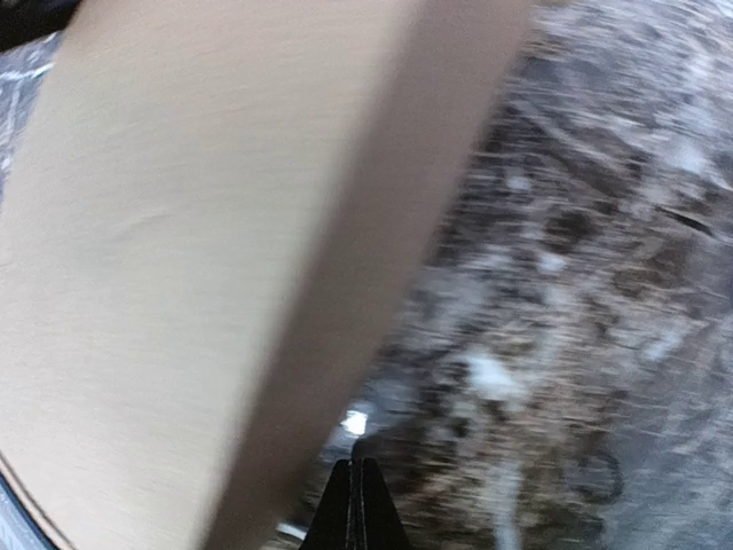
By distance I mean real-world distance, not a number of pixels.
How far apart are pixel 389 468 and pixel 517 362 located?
1.68 inches

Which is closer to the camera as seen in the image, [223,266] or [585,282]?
[223,266]

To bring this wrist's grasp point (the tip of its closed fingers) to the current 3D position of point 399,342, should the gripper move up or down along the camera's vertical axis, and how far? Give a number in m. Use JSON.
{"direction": "up", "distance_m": 0.036}

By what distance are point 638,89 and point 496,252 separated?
0.063 metres

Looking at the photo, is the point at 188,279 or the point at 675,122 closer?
the point at 188,279

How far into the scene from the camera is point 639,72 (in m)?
0.079

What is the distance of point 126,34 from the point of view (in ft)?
0.191

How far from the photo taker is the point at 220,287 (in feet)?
0.157

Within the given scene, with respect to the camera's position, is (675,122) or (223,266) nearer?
(223,266)

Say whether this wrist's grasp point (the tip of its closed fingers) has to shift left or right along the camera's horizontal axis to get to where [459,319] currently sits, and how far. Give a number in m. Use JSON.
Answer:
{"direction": "right", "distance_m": 0.025}

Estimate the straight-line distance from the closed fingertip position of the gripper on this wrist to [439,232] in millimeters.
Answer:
66

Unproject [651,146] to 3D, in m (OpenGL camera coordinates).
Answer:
(0.077, 0.034, -0.079)

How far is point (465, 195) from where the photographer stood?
0.092m

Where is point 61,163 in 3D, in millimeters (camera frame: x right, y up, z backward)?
(-59, 23, -61)

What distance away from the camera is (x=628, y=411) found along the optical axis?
78 millimetres

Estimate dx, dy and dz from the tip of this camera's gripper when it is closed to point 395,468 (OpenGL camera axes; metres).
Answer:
(0.010, 0.002, -0.001)

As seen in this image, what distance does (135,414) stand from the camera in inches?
2.07

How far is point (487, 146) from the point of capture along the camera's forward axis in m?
0.091

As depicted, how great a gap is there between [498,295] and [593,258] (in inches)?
1.02

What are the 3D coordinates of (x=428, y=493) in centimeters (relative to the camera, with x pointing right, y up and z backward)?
(1.9, -5.7, -9.2)

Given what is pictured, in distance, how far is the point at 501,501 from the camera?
86 mm

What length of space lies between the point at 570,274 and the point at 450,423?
0.154 ft

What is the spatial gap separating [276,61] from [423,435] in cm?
8.8

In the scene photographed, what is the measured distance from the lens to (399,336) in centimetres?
9.5

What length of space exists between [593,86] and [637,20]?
0.033m
